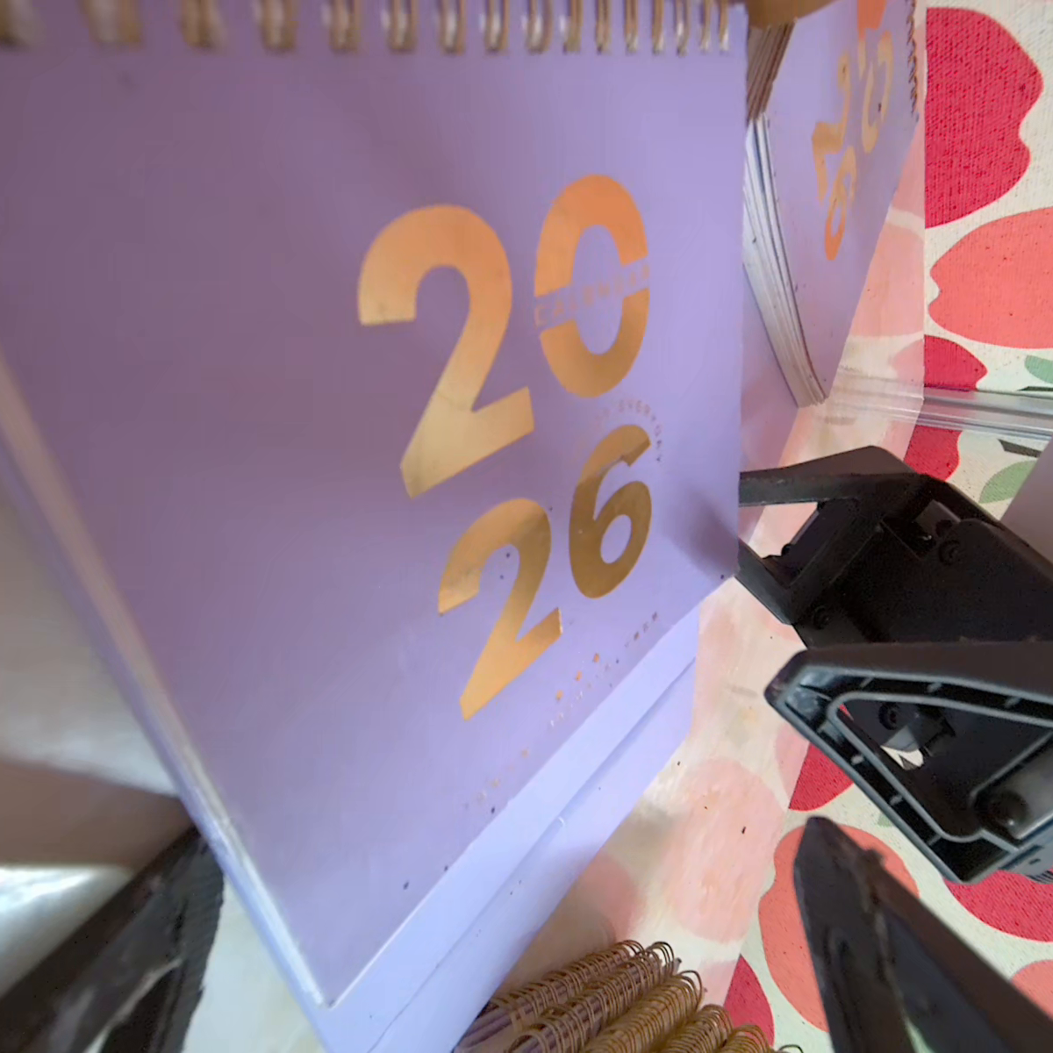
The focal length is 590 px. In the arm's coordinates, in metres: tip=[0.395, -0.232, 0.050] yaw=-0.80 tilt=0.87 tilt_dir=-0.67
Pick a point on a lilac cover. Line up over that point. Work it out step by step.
Lilac cover: at (161, 191)
Spot straight below the gripper: (416, 783)
Error right in the image ≈ -0.027 m
Error up in the image ≈ 0.088 m
Image right, in the arm's axes = (cos(yaw), sin(yaw)) = (cos(-0.80), sin(-0.80)) = (0.697, -0.717)
Image up, in the arm's axes = (-sin(yaw), cos(yaw)) = (0.717, 0.697)
Move = error right × image right + error up × image up = -0.027 × (0.697, -0.717) + 0.088 × (0.717, 0.697) = (0.044, 0.081) m
Target = tip + move = (0.395, -0.232) + (0.044, 0.081) = (0.439, -0.151) m
Length of the move = √(0.044² + 0.081²) = 0.092 m
Lined up already (within 0.02 m)? 0.092 ≥ 0.02, so no
